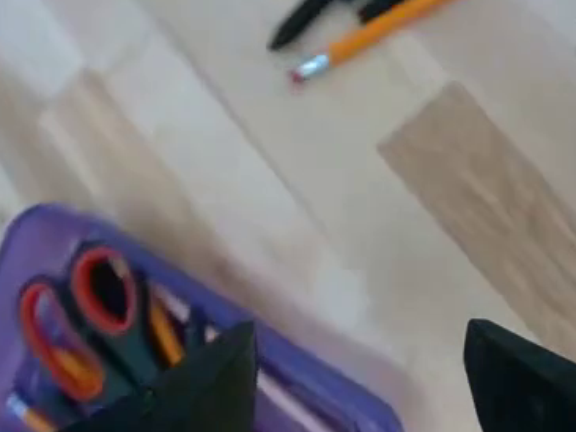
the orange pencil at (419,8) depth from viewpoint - 22.9 cm
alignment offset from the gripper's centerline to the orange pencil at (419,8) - right by 3.4 cm, then up by 8.2 cm
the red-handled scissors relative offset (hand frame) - left by 11.7 cm, then down by 7.3 cm, then forward by 11.6 cm
